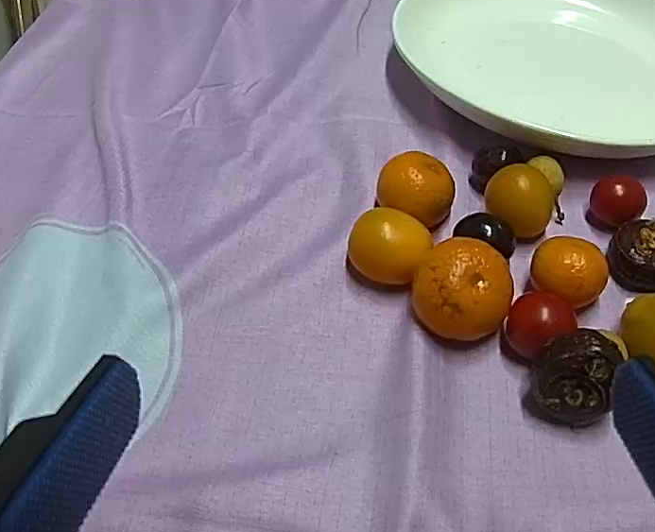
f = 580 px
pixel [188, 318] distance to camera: 273 millimetres
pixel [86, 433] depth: 93 millimetres
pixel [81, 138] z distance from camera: 377 millimetres
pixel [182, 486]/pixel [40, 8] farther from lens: pixel [40, 8]
